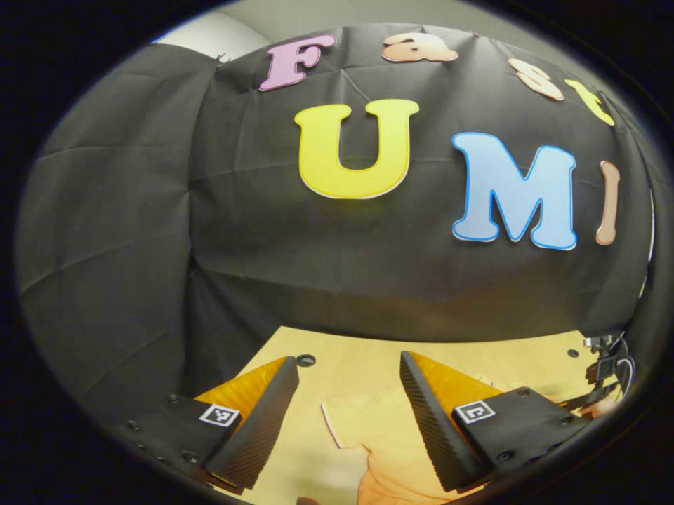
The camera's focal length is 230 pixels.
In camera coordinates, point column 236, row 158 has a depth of 67.3 centimeters.
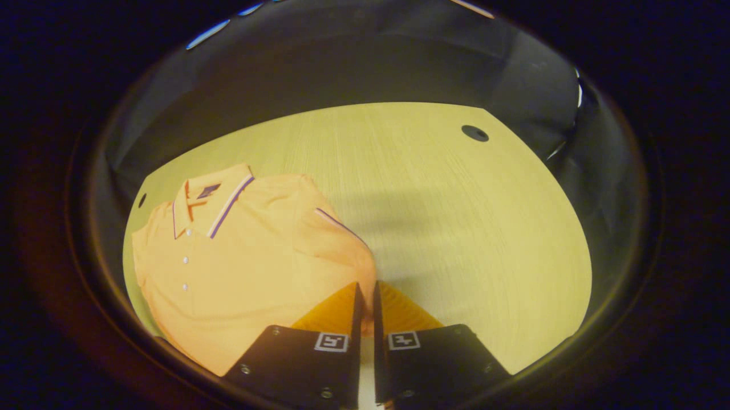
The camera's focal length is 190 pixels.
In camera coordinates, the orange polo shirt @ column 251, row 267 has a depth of 15.4 centimeters.
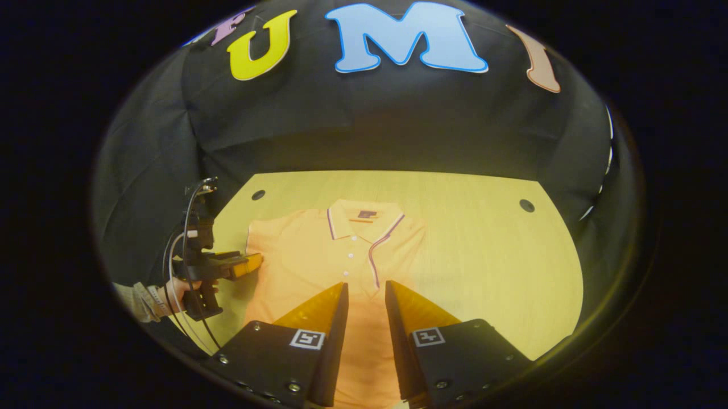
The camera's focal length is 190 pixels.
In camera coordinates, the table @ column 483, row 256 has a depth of 30.2 centimeters.
